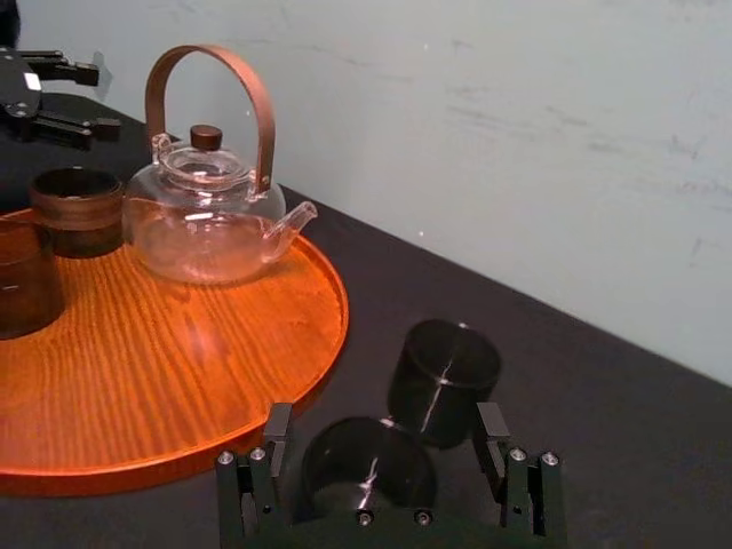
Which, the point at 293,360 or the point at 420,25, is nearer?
the point at 293,360

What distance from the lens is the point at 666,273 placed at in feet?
1.41

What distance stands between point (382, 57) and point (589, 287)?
33.5 cm

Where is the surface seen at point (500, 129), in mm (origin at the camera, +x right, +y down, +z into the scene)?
(135, -155, 459)

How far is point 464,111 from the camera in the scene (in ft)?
1.54

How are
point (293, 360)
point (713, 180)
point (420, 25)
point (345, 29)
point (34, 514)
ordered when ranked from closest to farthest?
point (34, 514)
point (293, 360)
point (713, 180)
point (420, 25)
point (345, 29)

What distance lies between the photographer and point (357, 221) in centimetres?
58.2

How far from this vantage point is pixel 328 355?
35.4cm

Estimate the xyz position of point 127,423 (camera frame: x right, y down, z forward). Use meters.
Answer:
(-0.146, 0.086, 0.270)

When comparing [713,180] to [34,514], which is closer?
[34,514]

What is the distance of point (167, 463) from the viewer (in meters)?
0.24

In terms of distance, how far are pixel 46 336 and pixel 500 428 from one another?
0.32 metres

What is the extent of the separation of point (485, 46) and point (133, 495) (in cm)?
46.4

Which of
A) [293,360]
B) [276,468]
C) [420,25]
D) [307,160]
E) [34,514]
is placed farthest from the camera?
[307,160]

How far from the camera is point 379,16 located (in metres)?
0.48

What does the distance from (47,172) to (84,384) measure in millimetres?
224

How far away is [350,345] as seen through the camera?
374 millimetres

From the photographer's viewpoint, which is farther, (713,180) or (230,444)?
(713,180)

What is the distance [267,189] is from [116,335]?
6.44 inches

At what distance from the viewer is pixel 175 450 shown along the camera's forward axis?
0.26 meters

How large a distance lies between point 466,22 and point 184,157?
29.7 centimetres

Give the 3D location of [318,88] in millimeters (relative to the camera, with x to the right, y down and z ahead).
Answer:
(-61, -238, 552)

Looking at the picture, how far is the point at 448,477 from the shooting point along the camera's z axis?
0.933 feet
